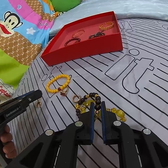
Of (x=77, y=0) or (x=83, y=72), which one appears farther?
(x=77, y=0)

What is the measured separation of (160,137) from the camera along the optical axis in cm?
9.0

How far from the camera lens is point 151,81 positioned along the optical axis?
14.3 centimetres

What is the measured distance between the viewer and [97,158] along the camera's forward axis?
116mm

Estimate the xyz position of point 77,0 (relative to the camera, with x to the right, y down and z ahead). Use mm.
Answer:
(-124, -945, 786)

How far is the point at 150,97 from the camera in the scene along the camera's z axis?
0.431 feet

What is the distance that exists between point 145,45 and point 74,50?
18.7cm

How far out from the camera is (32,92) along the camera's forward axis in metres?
0.19

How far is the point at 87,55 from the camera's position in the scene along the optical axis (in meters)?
0.25

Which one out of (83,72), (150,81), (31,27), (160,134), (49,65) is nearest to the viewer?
(160,134)

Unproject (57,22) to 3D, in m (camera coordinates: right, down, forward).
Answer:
(-0.195, -0.418, 0.545)

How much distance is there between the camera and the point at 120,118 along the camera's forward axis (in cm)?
13.5

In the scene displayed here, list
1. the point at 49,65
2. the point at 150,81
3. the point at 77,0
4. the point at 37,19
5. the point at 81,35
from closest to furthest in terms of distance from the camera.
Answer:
the point at 150,81
the point at 49,65
the point at 81,35
the point at 37,19
the point at 77,0

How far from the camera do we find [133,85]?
6.18 inches

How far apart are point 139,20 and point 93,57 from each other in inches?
10.77

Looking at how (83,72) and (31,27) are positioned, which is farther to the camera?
(31,27)

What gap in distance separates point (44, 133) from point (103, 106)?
0.07 m

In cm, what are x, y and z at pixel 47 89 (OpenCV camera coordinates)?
(-9.7, 1.4, 24.4)

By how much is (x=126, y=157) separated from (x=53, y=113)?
0.18 meters

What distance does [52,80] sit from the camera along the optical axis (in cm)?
25.5

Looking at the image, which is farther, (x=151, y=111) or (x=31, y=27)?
(x=31, y=27)

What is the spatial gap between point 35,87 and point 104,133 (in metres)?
0.27

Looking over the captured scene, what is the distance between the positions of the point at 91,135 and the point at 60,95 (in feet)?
0.52
